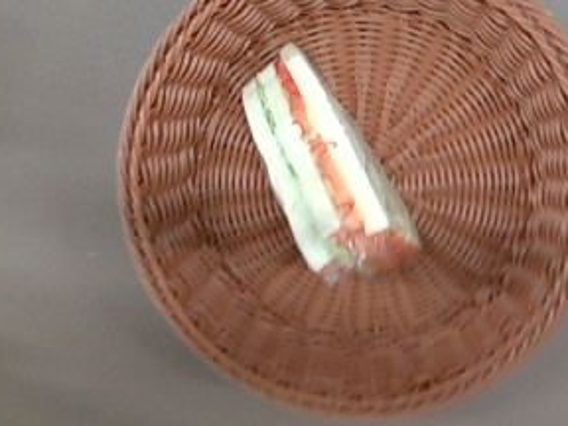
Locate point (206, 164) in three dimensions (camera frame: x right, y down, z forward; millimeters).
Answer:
(-50, -31, 513)

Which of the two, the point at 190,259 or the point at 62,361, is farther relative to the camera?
the point at 62,361

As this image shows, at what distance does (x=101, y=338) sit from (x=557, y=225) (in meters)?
0.323

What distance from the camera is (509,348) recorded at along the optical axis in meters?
0.463

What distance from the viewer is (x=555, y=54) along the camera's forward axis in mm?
427

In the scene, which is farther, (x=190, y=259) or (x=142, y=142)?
(x=190, y=259)

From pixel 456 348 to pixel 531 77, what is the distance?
0.177 m

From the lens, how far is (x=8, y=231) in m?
0.549

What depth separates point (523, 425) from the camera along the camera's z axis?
1.737ft

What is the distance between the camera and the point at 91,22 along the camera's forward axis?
0.518 m

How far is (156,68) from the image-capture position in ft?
1.520

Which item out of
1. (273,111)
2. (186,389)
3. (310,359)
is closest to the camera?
(273,111)

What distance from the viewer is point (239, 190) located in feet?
1.678

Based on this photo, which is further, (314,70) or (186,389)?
(186,389)

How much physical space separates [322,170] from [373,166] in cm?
3.3

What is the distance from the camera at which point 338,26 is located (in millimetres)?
485

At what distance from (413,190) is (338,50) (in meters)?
0.100

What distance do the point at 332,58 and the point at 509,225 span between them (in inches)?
6.20

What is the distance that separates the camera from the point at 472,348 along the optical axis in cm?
48.2

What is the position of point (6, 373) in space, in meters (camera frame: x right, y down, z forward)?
(-0.199, 0.117, 0.568)

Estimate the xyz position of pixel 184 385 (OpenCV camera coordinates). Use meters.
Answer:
(-0.071, 0.125, 0.554)

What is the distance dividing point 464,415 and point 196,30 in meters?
0.317

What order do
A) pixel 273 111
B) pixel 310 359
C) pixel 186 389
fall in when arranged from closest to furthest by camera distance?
pixel 273 111, pixel 310 359, pixel 186 389
